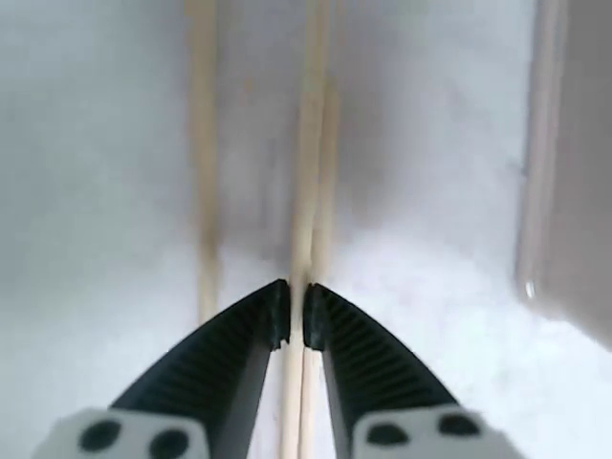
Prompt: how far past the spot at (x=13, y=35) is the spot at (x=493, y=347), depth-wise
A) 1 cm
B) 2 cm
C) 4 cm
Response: C

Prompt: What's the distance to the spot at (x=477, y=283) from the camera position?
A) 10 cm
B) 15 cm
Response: B

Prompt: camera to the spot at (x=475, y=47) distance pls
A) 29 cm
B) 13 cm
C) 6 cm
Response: B

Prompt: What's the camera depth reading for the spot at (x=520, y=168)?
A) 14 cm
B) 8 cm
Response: A

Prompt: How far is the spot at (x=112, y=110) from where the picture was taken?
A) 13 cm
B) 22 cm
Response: A

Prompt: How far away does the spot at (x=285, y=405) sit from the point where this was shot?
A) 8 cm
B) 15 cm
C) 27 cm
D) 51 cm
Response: B

